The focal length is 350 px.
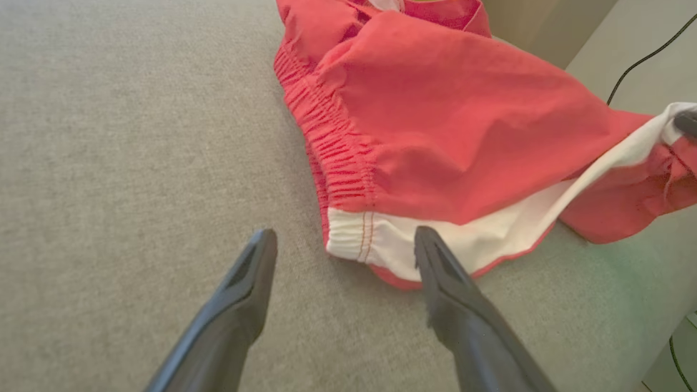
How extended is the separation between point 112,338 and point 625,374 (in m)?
0.272

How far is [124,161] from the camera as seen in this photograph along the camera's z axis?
14.9cm

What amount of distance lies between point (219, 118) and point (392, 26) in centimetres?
10.2

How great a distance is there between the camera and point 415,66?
0.573ft

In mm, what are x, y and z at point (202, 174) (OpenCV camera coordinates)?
(-67, -10, 159)

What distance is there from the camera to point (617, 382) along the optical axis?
19.9cm

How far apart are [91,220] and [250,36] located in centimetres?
18.7

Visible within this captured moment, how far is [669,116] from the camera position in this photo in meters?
0.212

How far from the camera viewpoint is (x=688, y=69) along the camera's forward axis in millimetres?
694

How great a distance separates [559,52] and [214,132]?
0.876 m

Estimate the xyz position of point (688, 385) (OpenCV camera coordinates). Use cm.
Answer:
(62.2, 34.5, 60.0)

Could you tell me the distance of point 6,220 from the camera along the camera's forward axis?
116mm

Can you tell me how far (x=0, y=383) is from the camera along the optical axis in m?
0.090

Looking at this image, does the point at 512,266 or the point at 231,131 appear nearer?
the point at 231,131

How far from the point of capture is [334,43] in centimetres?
18.3

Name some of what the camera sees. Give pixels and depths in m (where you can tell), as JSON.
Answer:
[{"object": "garment", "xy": [443, 114], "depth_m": 0.188}, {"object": "white band", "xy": [385, 240]}]

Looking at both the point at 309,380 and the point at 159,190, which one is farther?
the point at 159,190

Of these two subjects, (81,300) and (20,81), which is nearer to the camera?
(81,300)
